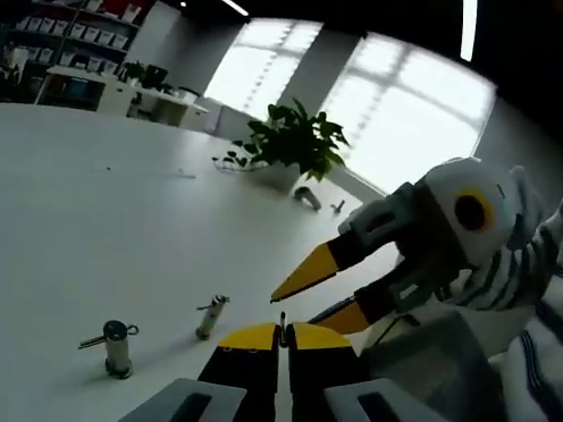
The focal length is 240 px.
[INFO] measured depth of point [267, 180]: 38 inches
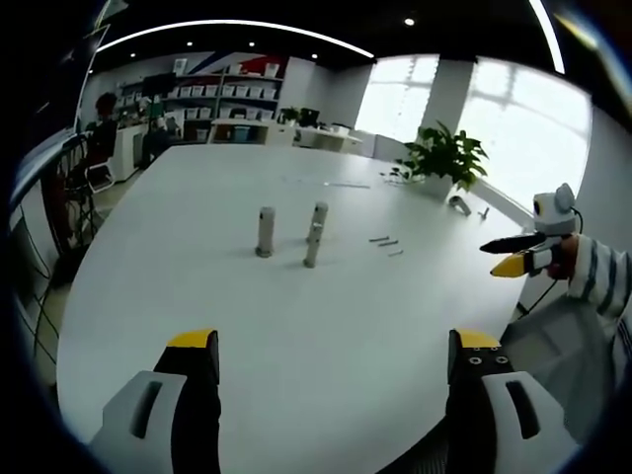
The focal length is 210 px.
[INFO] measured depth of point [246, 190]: 17 inches
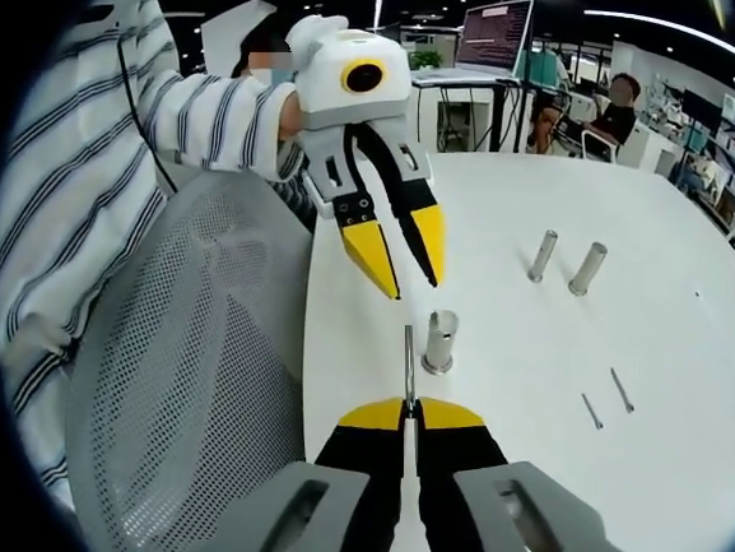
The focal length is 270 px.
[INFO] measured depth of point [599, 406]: 6 inches
